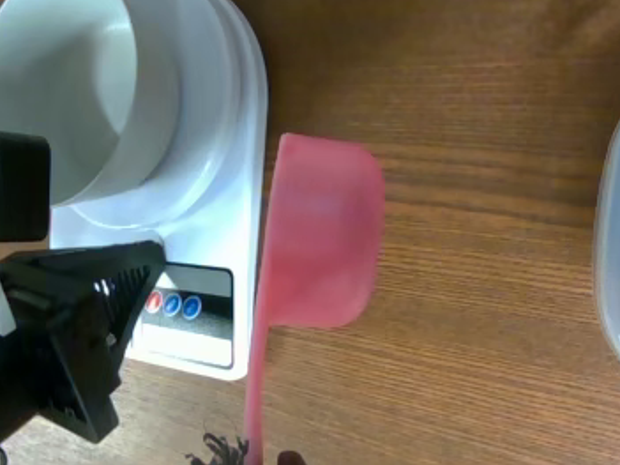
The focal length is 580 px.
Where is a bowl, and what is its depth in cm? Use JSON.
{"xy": [78, 76], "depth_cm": 33.0}
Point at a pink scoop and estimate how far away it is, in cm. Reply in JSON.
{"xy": [329, 190], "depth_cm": 11.5}
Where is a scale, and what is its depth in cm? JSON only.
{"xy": [191, 209], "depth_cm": 31.4}
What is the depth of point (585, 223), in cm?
23.8
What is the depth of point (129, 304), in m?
0.300
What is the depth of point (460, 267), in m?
0.265
